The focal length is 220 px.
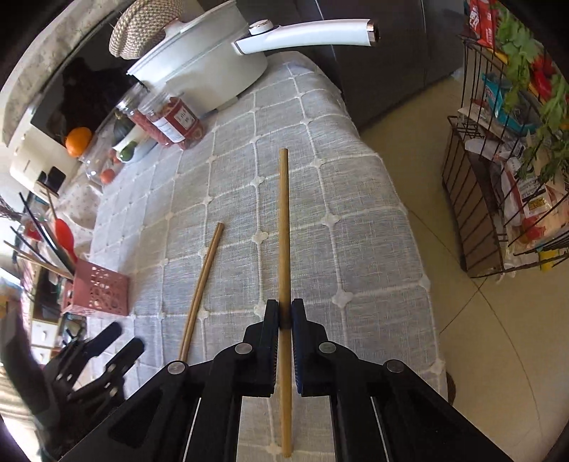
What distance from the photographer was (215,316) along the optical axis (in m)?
0.205

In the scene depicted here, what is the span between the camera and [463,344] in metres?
0.338

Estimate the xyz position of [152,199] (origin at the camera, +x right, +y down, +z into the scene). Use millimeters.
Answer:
(-225, -85, 311)

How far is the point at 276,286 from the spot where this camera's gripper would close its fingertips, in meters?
0.063

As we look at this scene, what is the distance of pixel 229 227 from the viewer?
23.2 cm

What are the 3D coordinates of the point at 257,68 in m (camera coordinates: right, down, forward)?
(-0.050, -0.315, 0.282)

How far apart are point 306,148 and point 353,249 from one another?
128 millimetres

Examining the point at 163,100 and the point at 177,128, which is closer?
the point at 163,100

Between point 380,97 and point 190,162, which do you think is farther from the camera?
point 380,97

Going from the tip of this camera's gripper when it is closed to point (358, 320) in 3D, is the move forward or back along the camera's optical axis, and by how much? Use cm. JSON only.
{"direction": "forward", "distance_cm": 2.7}

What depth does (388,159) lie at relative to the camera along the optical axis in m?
0.509

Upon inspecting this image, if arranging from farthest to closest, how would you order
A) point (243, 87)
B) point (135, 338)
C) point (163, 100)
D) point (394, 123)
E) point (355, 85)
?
point (394, 123), point (355, 85), point (243, 87), point (163, 100), point (135, 338)

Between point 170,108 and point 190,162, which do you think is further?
point 190,162

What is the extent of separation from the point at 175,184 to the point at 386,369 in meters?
0.342

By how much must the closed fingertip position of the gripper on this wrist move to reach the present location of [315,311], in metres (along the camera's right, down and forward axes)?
(0.023, 0.013, 0.043)

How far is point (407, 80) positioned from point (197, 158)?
2.172ft

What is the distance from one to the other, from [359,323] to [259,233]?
12.6cm

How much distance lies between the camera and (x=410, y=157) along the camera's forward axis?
19.25 inches

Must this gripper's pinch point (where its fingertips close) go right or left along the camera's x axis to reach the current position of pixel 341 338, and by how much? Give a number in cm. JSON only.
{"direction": "right", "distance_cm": 4.2}

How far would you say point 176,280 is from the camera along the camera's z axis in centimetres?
23.9

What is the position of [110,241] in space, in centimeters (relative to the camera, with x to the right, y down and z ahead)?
(-34.8, -1.7, 33.3)

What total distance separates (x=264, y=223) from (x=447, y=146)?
0.428m

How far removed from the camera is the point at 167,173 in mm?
315

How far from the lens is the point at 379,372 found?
0.201ft

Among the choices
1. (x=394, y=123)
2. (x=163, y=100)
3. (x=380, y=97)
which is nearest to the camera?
(x=163, y=100)

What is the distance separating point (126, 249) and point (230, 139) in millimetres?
250

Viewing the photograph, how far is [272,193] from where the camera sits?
0.225 meters
